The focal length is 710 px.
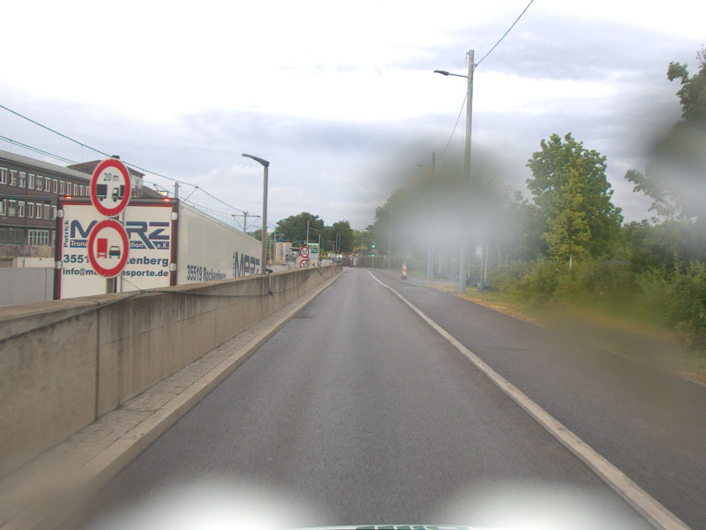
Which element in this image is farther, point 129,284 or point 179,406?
point 129,284

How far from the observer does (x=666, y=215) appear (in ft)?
86.0

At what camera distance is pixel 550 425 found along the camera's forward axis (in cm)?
663

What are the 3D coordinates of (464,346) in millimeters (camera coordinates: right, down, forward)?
(1969, 1367, 12483)

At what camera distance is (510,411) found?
7341 mm

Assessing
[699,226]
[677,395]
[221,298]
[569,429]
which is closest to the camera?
[569,429]

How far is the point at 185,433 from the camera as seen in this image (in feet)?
20.4

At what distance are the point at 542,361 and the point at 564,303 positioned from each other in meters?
13.8

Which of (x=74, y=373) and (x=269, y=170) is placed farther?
(x=269, y=170)

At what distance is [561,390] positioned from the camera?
8177 millimetres

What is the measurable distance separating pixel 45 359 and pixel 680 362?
9.14m

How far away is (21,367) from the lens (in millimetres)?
4713

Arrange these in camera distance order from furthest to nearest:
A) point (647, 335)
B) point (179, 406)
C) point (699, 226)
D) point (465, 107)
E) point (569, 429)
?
point (465, 107), point (699, 226), point (647, 335), point (179, 406), point (569, 429)

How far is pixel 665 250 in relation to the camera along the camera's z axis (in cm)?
2330

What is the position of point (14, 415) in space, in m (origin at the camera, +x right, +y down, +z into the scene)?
(-2.14, 0.91, 4.59)

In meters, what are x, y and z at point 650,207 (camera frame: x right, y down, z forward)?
(11.25, -2.05, 26.61)

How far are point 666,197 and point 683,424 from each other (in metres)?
22.0

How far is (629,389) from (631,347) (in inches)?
178

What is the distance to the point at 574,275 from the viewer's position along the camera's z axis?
78.9 ft

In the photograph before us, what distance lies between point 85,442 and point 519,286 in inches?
1187

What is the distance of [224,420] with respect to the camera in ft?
22.4

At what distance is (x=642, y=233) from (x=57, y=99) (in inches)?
929

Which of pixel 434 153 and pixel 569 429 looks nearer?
pixel 569 429
